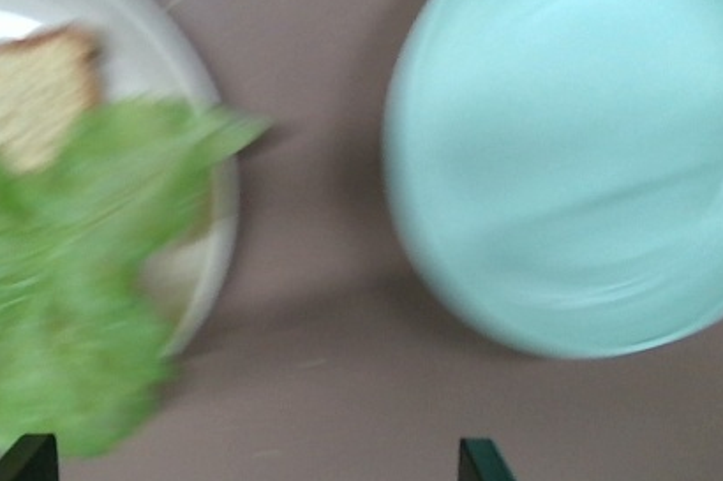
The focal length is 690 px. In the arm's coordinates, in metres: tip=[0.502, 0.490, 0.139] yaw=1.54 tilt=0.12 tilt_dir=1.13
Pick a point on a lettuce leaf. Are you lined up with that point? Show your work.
Lettuce leaf: at (14, 326)
Where the gripper would land: (249, 288)
Error right in the image ~ -0.085 m
Error up in the image ~ 0.004 m
Image right, in the arm's axes = (cos(yaw), sin(yaw)) = (cos(1.54), sin(1.54)) = (0.031, 1.000)
Image up, in the arm's axes = (-sin(yaw), cos(yaw)) = (-1.000, 0.031)
Move = error right * image right + error up * image up = -0.085 * (0.031, 1.000) + 0.004 * (-1.000, 0.031) = (-0.007, -0.085) m
Goal = tip + move = (0.502, 0.490) + (-0.007, -0.085) = (0.495, 0.405) m
Length of the move = sqrt((-0.007)**2 + (-0.085)**2) = 0.085 m
Lined up (within 0.02 m)? 0.085 >= 0.02, so no
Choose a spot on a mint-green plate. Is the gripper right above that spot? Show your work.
Mint-green plate: at (621, 106)
Where the gripper would land: (249, 288)
Error right in the image ~ 0.168 m
Error up in the image ~ 0.078 m
Image right, in the arm's axes = (cos(yaw), sin(yaw)) = (cos(1.54), sin(1.54)) = (0.031, 1.000)
Image up, in the arm's axes = (-sin(yaw), cos(yaw)) = (-1.000, 0.031)
Move = error right * image right + error up * image up = 0.168 * (0.031, 1.000) + 0.078 * (-1.000, 0.031) = (-0.073, 0.170) m
Goal = tip + move = (0.502, 0.490) + (-0.073, 0.170) = (0.429, 0.660) m
Length of the move = sqrt((-0.073)**2 + 0.170**2) = 0.185 m
Lined up (within 0.02 m)? 0.185 >= 0.02, so no
